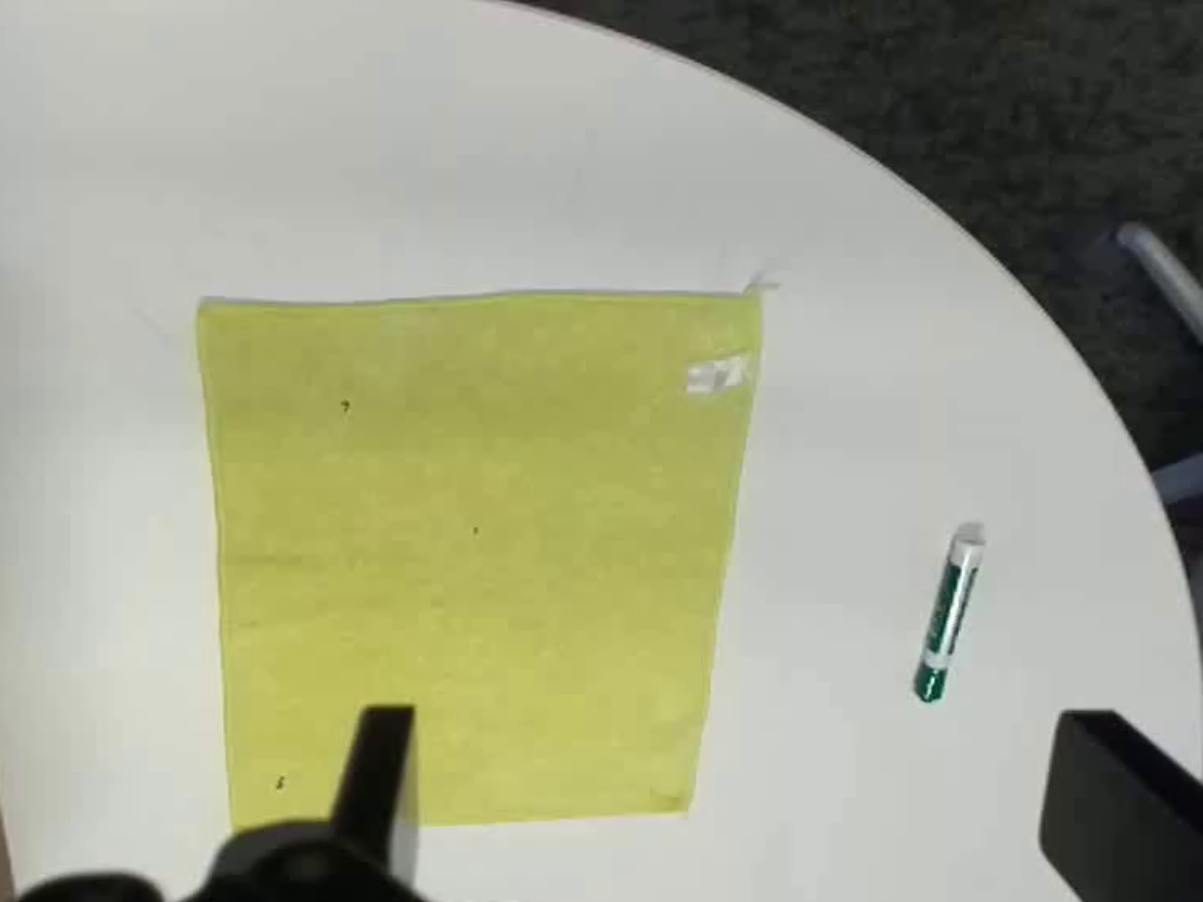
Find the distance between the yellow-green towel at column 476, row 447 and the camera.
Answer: 692mm
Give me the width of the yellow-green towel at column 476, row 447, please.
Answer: 313mm
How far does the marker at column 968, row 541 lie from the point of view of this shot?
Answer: 759mm
